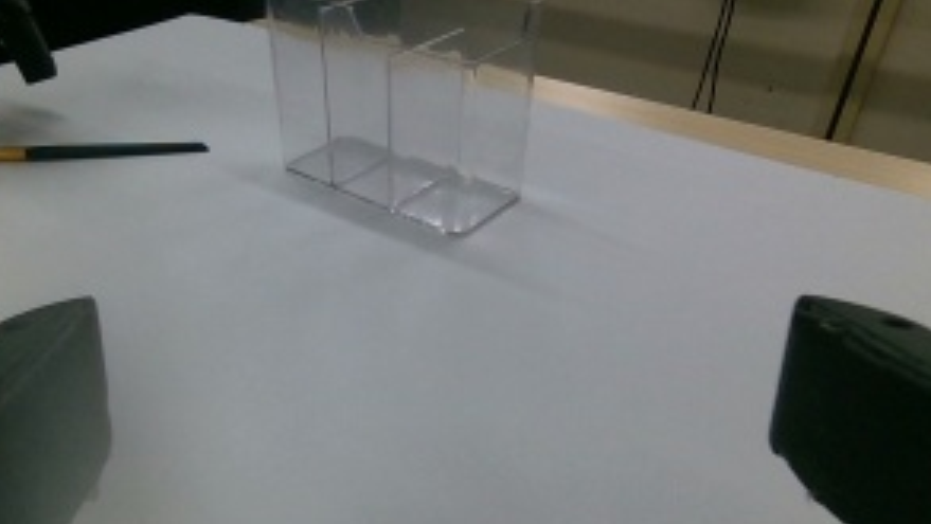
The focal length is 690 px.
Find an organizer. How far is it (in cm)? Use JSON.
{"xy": [401, 93], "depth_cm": 30.9}
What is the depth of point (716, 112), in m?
1.450
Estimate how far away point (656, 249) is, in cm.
31.5
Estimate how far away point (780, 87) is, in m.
1.355
